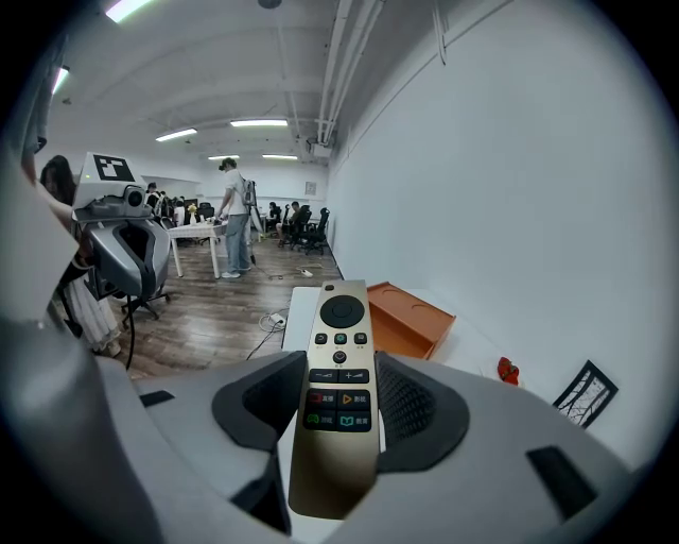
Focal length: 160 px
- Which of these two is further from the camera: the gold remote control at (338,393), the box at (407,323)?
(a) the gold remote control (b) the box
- (b) the box
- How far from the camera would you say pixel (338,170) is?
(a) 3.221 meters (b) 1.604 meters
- (a) 3.221 meters
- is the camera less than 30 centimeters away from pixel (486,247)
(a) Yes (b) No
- (b) No
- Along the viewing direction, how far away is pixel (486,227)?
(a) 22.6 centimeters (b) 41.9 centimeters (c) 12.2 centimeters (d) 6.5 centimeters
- (b) 41.9 centimeters
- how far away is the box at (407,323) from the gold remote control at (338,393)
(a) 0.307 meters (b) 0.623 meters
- (a) 0.307 meters
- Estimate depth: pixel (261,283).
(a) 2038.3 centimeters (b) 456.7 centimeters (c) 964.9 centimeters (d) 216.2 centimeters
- (d) 216.2 centimeters
